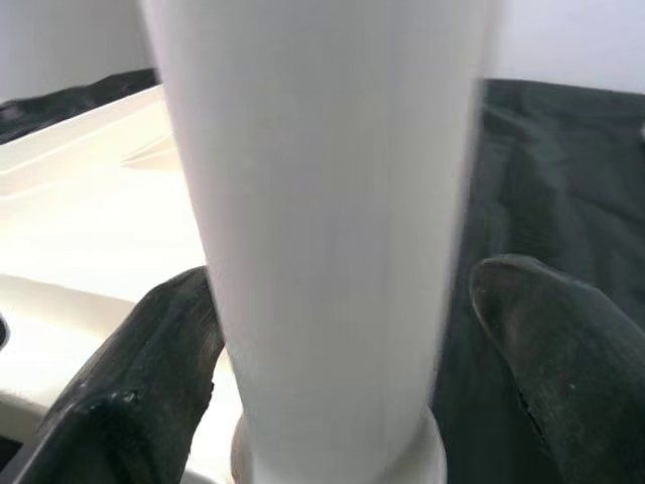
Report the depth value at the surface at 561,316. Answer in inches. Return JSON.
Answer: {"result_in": 2.8}
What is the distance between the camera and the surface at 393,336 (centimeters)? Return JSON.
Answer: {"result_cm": 7.5}
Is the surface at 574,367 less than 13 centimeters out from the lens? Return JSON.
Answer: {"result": true}
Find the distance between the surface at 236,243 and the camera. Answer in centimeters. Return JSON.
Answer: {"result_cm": 6.1}
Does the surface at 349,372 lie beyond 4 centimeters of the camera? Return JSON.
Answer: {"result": true}
